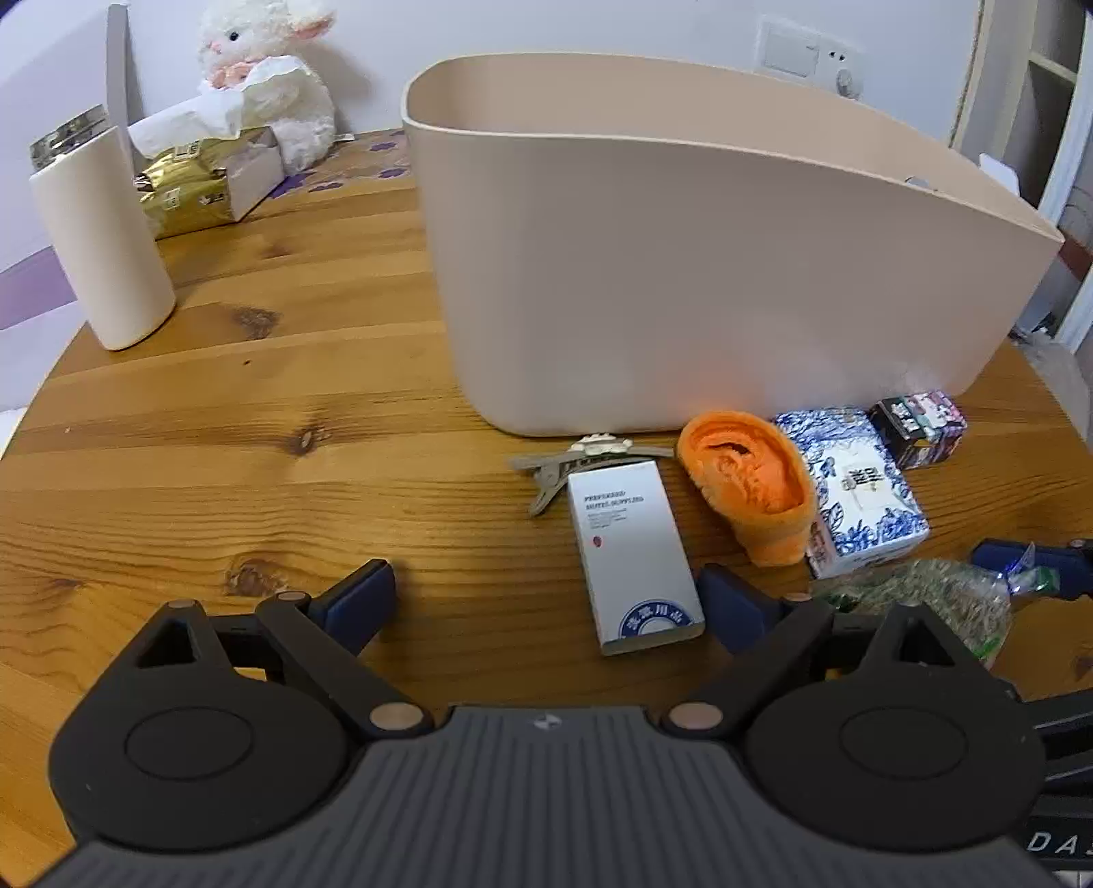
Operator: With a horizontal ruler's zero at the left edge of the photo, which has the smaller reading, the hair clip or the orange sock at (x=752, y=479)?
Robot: The hair clip.
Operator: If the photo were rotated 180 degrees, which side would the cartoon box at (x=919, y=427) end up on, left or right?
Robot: Left.
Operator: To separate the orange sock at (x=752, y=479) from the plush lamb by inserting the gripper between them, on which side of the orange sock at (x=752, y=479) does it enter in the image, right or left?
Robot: Left.
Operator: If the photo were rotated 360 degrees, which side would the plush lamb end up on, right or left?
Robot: Left.
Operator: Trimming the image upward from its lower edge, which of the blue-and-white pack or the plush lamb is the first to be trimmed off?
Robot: The blue-and-white pack.
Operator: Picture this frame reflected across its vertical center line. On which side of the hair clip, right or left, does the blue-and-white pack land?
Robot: Left.
